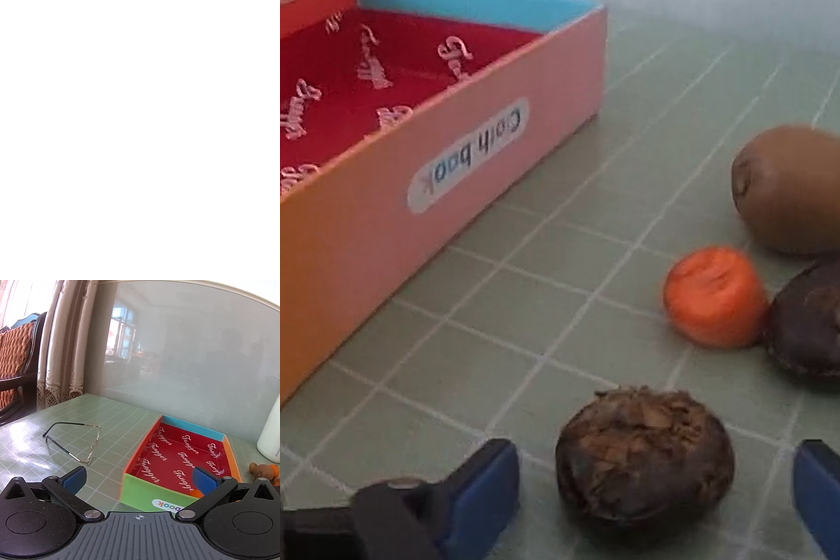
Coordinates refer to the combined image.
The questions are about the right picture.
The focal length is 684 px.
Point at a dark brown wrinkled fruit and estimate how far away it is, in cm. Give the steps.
Position in the image: (645, 466)
Edge pixels: (557, 481), (732, 446)
Span in the image = sqrt((732 - 557)^2 + (481 - 446)^2) = 178 px
Physical span: about 4.1 cm
Depth = focal length * physical span / span in the image = 684 * 4.1 / 178 = 15.8 cm
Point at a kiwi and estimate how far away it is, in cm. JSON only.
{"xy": [809, 201], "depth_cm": 23.4}
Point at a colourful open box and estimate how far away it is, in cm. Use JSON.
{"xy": [458, 169], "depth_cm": 23.1}
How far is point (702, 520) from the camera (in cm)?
16.3
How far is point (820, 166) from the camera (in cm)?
23.5
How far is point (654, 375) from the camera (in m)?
0.202
